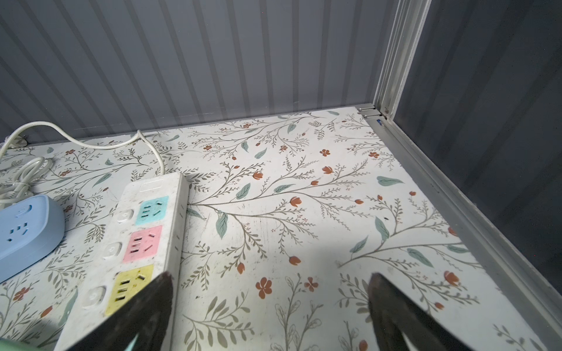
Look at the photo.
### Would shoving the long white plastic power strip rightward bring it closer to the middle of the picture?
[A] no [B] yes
[B] yes

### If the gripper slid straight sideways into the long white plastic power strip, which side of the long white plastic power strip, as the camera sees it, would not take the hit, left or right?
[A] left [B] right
[A] left

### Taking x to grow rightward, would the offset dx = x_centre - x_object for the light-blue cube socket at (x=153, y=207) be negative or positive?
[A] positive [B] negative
[A] positive

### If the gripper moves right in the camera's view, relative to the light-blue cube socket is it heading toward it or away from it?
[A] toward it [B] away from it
[B] away from it

